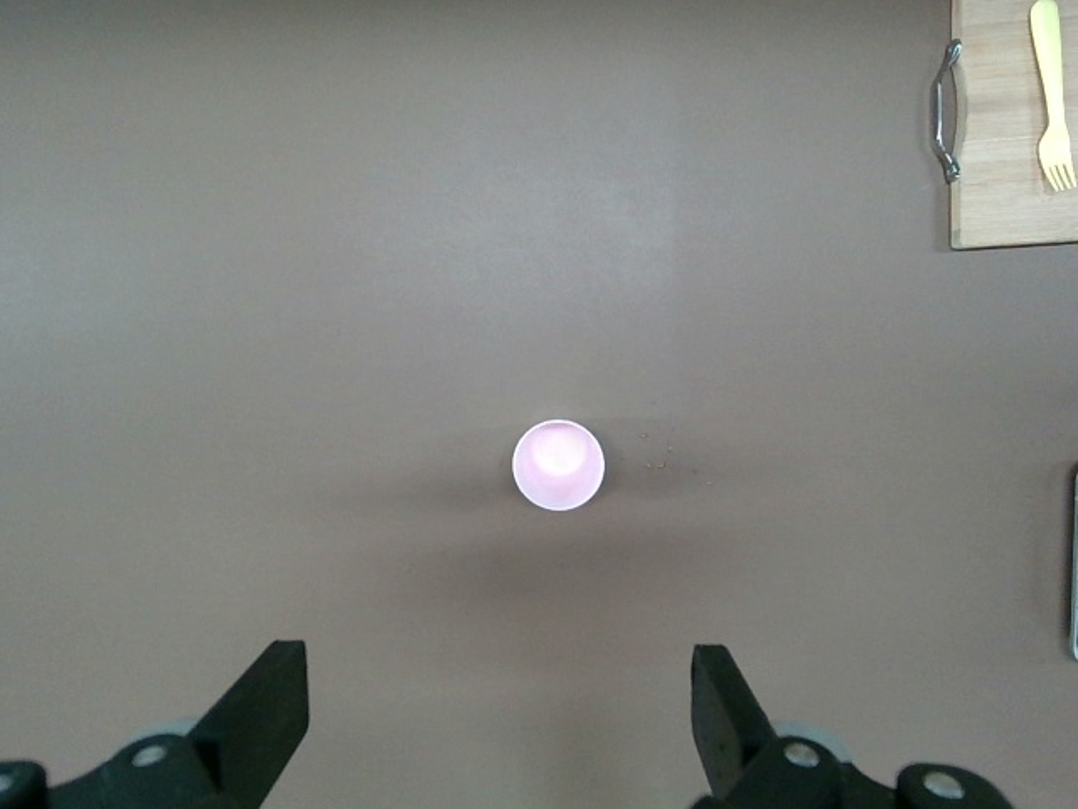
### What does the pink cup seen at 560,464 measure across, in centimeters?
8.0 centimeters

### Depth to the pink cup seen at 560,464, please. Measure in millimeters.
596 millimeters

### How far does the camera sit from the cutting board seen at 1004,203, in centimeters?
57.3 centimeters

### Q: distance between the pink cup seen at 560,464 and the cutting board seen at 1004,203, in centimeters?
45.8 centimeters

